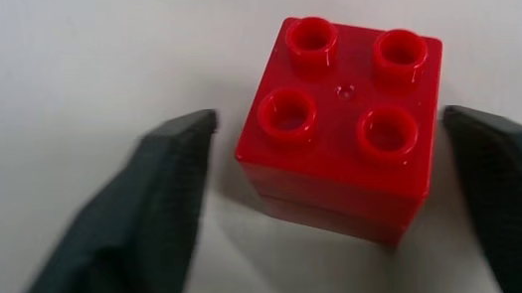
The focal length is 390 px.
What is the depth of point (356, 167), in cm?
7.0
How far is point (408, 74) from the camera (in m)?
0.076
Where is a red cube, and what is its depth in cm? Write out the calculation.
Position in the image: (343, 126)
Edge pixels: (253, 102), (432, 146)
Apparent span = √((432 - 253)² + (146 - 102)²) = 184 px
Actual span ≈ 3.6 cm
Distance from the camera = focal length · actual span / apparent span = 390 · 3.6 / 184 = 7.6 cm
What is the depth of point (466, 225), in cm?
9.7
